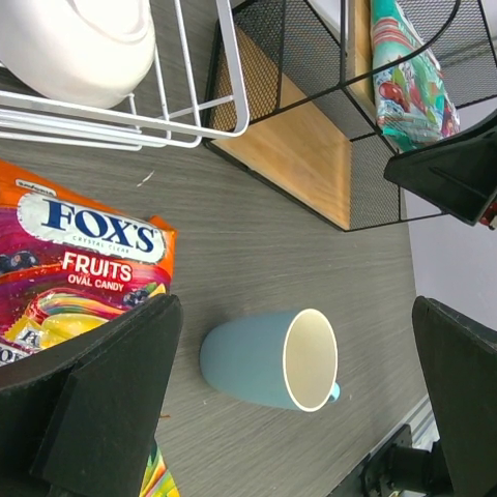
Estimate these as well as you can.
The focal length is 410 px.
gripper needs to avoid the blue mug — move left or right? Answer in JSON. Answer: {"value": "right"}
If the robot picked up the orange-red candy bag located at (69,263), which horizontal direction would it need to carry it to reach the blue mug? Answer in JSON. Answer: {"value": "right"}
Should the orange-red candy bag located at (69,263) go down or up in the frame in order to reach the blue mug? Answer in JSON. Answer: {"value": "down"}
